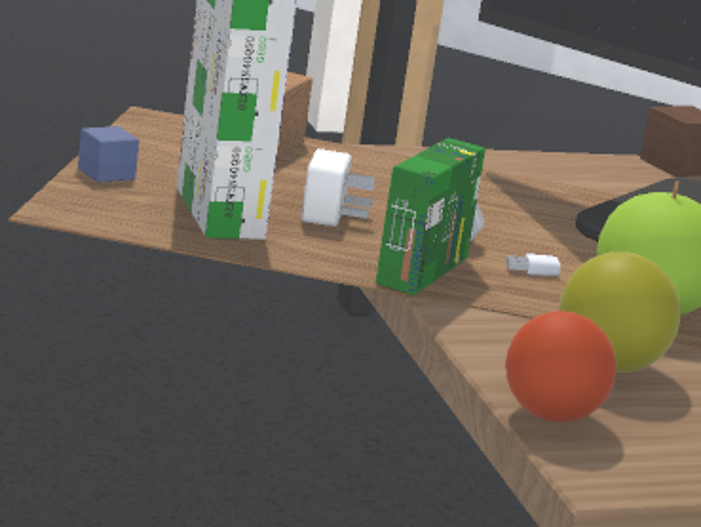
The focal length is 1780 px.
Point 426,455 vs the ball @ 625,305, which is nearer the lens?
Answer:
the ball @ 625,305
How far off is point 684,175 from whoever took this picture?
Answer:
53.6 inches
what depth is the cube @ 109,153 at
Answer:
45.6 inches
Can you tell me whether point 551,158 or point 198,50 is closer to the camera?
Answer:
point 198,50
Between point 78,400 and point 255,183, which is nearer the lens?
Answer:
point 255,183
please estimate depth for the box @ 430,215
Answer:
40.9 inches
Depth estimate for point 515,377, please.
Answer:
35.5 inches
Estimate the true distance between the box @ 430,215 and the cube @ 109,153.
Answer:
9.4 inches
